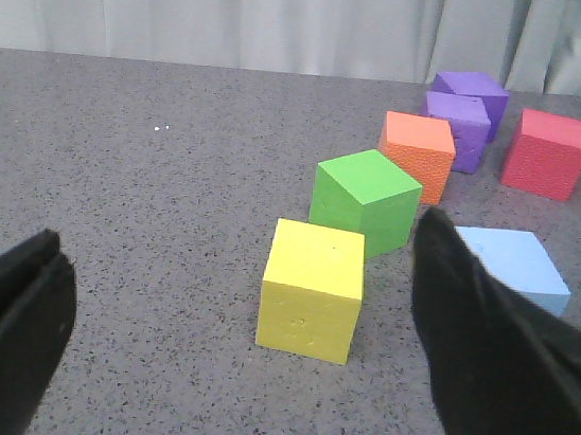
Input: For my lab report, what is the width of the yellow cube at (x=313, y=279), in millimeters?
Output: ~59 millimeters.
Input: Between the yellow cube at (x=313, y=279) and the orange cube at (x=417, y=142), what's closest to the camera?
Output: The yellow cube.
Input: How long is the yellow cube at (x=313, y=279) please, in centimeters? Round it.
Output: ~8 centimeters.
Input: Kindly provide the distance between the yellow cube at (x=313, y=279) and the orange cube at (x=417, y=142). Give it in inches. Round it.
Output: ~8 inches.
